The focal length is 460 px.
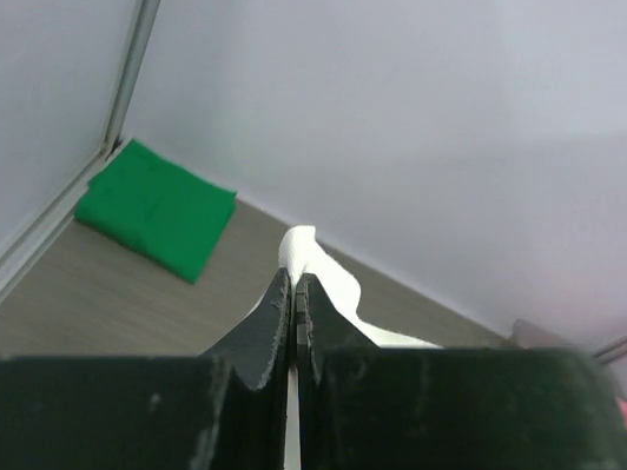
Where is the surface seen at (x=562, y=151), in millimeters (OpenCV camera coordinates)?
(422, -142, 781)

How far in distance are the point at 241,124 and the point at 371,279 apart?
416 mm

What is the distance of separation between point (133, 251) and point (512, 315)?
2.733 ft

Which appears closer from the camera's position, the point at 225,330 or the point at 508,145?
the point at 225,330

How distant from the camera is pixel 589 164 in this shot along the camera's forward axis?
2.589ft

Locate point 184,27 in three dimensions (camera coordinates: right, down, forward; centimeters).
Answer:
(-20.9, -33.5, 73.4)

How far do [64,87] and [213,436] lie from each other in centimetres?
68.4

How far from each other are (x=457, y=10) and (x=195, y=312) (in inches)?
23.61

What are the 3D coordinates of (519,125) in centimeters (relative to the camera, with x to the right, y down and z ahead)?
(34.0, -18.1, 76.2)

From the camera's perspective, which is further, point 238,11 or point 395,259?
point 395,259

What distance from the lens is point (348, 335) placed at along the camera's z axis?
0.310 feet

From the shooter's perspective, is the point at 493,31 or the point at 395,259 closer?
the point at 493,31

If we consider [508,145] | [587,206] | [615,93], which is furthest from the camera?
[587,206]

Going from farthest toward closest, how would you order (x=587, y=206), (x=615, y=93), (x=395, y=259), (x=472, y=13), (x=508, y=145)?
(x=395, y=259), (x=587, y=206), (x=508, y=145), (x=615, y=93), (x=472, y=13)

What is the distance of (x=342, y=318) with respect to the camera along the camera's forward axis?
0.341 feet

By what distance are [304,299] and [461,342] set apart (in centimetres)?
95.7

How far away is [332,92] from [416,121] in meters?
0.151

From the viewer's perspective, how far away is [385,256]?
1.004 m

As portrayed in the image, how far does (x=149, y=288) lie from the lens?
715 mm

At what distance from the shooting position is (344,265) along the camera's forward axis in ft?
3.186

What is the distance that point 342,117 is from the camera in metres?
0.799

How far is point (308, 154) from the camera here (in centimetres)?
86.1

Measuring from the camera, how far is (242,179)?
3.029 ft
